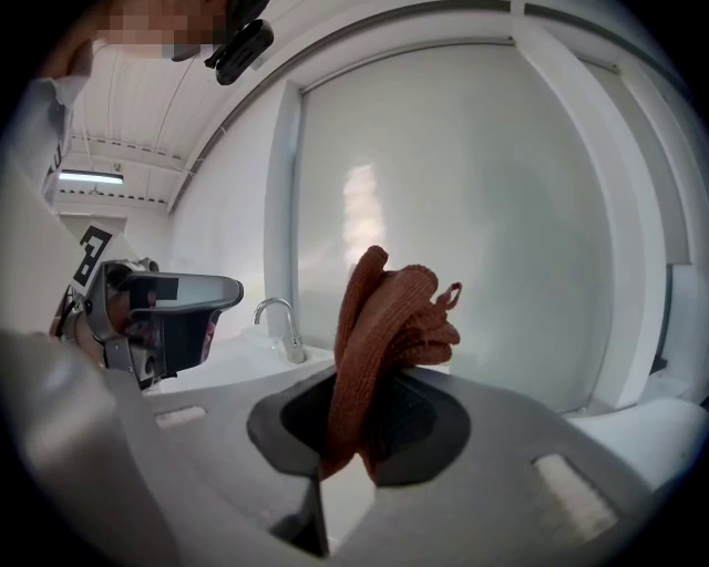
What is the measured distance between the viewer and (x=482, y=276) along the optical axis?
0.512 m

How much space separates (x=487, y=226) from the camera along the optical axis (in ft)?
1.636

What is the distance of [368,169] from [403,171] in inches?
6.59

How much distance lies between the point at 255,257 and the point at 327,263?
1.295 ft

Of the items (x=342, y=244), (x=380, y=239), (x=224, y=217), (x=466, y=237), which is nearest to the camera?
(x=466, y=237)

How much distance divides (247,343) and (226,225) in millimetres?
832

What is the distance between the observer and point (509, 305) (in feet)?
1.538

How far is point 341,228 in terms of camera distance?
2.476 feet

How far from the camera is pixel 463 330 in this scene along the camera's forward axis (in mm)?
538

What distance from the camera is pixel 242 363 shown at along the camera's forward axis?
61.2 cm

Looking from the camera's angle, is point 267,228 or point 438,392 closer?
point 438,392

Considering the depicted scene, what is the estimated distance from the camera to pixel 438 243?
0.579 metres

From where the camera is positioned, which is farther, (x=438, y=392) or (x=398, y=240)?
(x=398, y=240)

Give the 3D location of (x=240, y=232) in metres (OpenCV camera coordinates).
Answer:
(-0.699, -0.281, 0.877)

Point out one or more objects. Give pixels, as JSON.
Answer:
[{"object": "bunched rust-red cloth", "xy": [388, 327]}]

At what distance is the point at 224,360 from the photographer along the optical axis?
1.863ft

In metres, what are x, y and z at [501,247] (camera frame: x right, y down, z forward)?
(0.512, -0.110, 0.480)

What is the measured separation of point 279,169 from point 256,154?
0.251 meters
